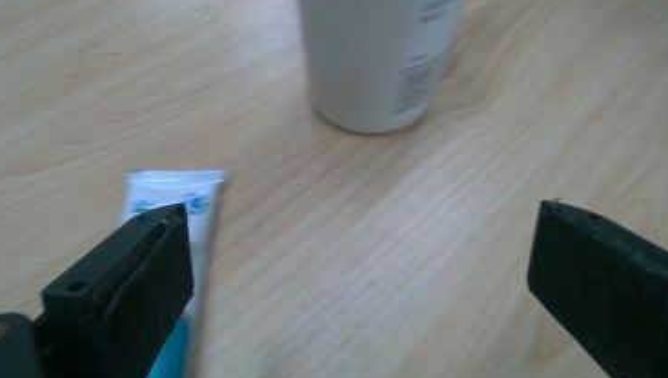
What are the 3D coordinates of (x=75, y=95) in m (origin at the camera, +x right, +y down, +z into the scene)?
(-0.155, -0.056, 0.231)

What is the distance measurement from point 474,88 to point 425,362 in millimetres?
156

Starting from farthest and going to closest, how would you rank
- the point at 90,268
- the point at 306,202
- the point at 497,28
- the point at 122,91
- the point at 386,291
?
the point at 497,28
the point at 122,91
the point at 306,202
the point at 386,291
the point at 90,268

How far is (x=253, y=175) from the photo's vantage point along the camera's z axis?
0.659 ft

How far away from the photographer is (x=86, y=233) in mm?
182

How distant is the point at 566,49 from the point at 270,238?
0.714 feet

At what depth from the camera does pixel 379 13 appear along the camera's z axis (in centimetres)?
15.0

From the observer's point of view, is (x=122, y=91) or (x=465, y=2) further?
(x=465, y=2)

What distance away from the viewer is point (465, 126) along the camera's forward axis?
21.9 cm

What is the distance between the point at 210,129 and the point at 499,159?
0.508 ft

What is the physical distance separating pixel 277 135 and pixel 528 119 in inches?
5.43

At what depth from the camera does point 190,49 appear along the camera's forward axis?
0.828ft

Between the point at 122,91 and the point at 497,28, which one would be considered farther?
the point at 497,28

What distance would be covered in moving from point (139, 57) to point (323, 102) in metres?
0.132

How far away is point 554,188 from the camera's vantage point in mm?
198

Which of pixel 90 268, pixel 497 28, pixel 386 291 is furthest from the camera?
pixel 497 28

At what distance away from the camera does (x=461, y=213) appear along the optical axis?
0.190m

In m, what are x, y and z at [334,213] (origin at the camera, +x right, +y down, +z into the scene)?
(0.000, 0.012, 0.189)

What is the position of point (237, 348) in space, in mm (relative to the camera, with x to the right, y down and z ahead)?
(-39, 64, 156)

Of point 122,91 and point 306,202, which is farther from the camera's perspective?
point 122,91

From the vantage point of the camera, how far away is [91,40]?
0.258 metres

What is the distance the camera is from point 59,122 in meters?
0.220

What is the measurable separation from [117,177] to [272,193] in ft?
0.269
